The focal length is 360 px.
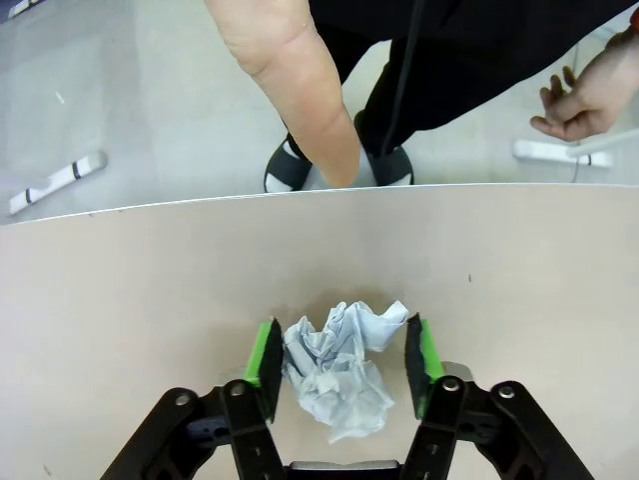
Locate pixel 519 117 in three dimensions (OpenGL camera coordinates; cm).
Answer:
(66.3, 43.6, -105.5)

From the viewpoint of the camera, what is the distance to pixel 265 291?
6.40 inches

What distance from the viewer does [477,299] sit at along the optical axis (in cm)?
16.7

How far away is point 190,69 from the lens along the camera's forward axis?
40.06 inches

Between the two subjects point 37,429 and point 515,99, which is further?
point 515,99

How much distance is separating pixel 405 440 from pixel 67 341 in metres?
0.191

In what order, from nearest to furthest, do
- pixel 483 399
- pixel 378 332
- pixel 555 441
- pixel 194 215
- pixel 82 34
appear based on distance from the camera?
pixel 555 441
pixel 483 399
pixel 378 332
pixel 194 215
pixel 82 34

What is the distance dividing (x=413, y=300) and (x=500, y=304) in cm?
4.8

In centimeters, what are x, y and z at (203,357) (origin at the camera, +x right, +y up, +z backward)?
(-5.9, -5.4, -16.2)

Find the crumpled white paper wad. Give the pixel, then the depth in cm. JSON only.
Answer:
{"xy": [338, 375], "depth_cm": 13.6}

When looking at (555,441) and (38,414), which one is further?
(38,414)

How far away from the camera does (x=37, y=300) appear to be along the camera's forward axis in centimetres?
15.8

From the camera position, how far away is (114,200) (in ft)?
3.344

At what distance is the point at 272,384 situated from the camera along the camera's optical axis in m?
0.119

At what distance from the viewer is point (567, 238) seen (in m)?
0.169

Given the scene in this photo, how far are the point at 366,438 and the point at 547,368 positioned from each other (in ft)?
0.358

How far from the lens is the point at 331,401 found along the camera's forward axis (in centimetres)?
13.4

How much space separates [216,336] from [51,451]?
0.521 ft
